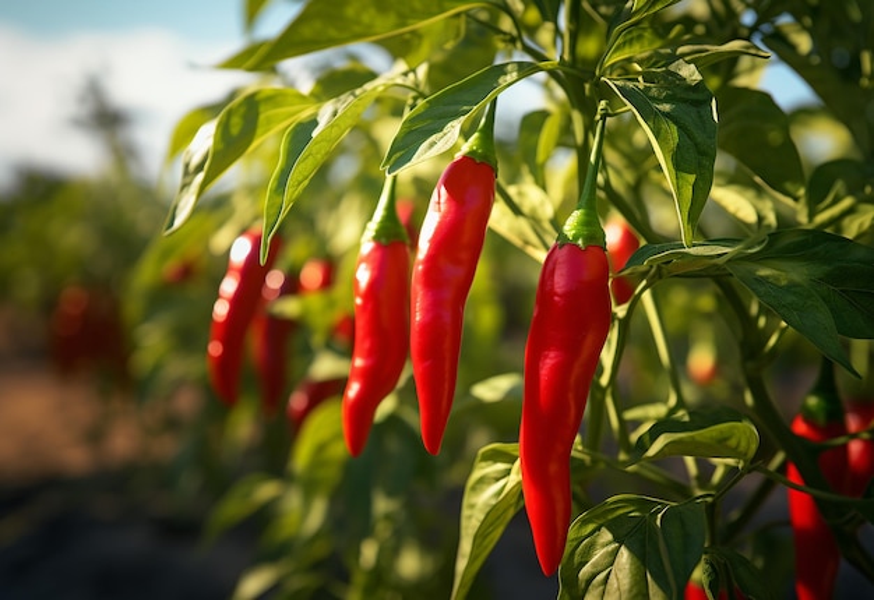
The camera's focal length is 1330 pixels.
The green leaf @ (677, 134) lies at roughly 391 mm from the camera.
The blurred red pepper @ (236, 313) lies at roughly 651 mm from the camera.
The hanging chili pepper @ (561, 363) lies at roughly 421 mm from the camera.
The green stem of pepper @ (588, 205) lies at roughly 421 mm from the camera.
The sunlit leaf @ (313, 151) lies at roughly 409 mm from the camera.
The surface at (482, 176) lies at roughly 442 mm from the camera.
